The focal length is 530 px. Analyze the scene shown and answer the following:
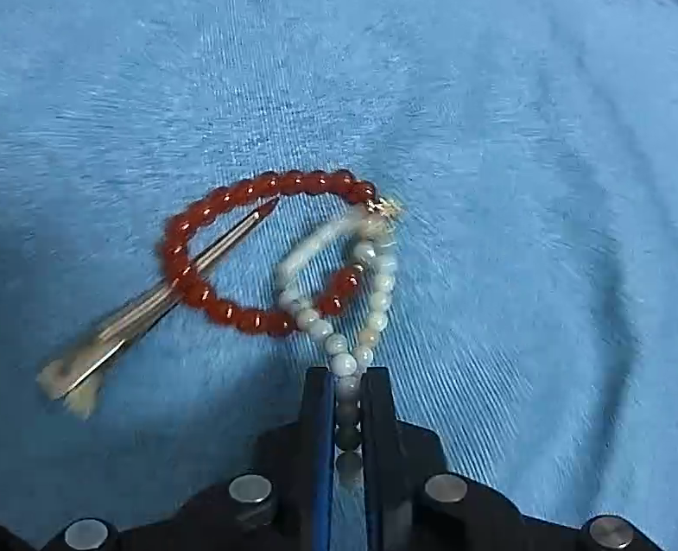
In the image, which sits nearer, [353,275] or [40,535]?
[40,535]

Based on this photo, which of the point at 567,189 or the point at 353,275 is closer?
the point at 353,275

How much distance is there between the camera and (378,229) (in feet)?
0.510

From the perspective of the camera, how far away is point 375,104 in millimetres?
181

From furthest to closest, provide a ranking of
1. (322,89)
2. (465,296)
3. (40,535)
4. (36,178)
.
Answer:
(322,89), (465,296), (36,178), (40,535)

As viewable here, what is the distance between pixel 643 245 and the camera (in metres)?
0.195

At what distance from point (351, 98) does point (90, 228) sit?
0.325 ft

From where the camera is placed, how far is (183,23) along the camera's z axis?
17.3 cm

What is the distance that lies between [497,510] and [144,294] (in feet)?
0.321

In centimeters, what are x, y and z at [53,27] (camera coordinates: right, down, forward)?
(-10.2, -8.6, 15.4)

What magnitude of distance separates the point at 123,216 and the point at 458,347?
3.97 inches

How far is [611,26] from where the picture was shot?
0.277m

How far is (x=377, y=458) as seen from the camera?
88 mm

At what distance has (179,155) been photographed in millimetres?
150

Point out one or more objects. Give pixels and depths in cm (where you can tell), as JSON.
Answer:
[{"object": "pale bead bracelet", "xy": [344, 298]}, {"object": "metal hair clip", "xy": [133, 324], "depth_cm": 12.5}]

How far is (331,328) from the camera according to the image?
138 mm

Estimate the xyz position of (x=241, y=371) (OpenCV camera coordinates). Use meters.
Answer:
(-0.025, 0.024, 0.131)

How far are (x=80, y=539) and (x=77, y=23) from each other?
0.167 meters
